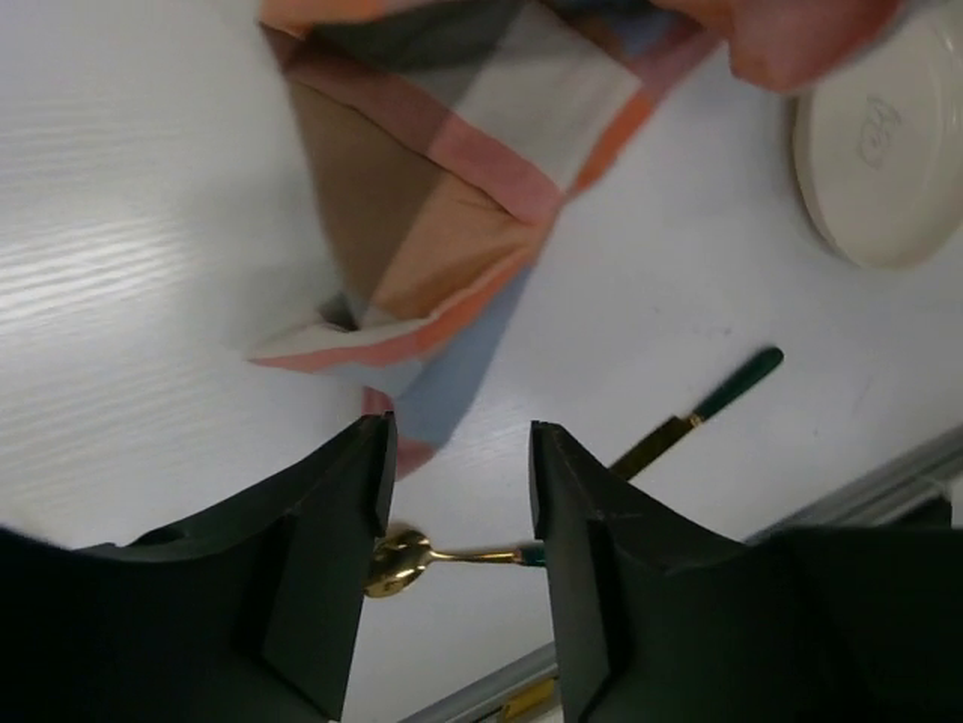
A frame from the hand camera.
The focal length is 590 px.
Q1. Give the along-axis distance from the fingertip plane to the plate near (877, 139). No need to be exact.
A1. around 31 centimetres

Q2. If I wanted my jaws lined up with the plate near (877, 139), how far would I slide sideways? No need to be exact.
A2. right by 29 centimetres

